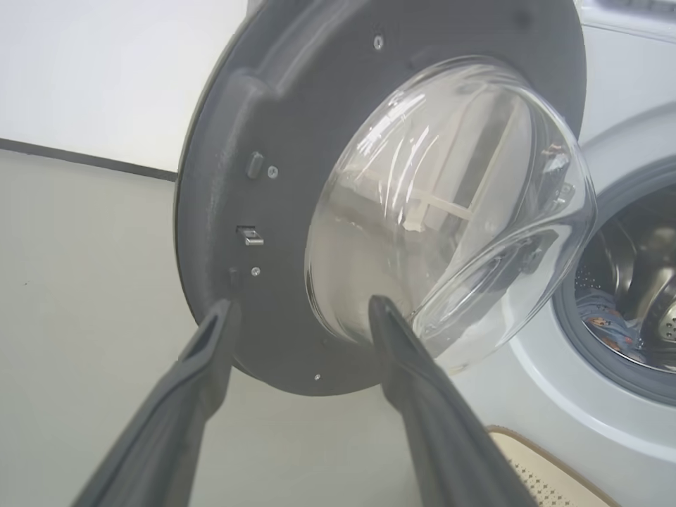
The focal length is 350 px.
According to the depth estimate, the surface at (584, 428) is 52.9 cm from the camera.
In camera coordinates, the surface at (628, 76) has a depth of 39.7 cm.
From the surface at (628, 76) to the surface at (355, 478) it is 67.8 cm.
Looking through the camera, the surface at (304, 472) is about 56.2 cm away.
